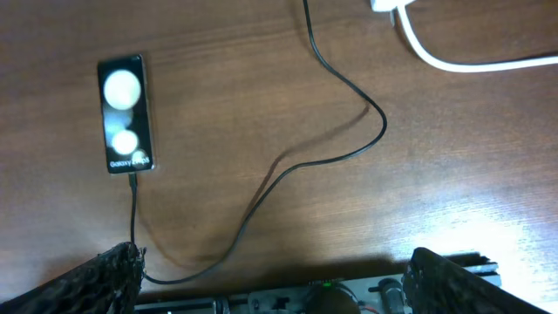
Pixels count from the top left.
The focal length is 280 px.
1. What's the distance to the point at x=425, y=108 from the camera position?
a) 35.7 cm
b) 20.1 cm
a
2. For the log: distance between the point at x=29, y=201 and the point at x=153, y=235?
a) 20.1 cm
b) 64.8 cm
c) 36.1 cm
a
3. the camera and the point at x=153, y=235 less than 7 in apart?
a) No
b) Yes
a
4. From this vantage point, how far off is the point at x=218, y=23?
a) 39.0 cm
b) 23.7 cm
a
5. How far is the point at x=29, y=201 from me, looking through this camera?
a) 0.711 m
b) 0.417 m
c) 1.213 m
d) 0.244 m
b
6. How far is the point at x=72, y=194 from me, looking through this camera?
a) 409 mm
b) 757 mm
a
